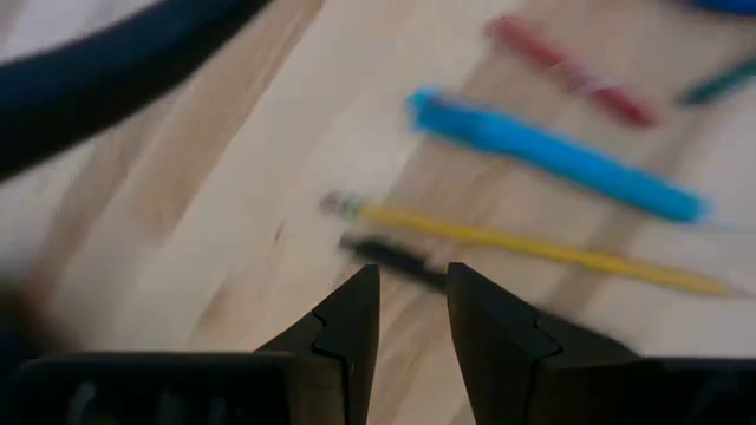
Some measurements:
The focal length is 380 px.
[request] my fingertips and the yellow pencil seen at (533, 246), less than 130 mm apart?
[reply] yes
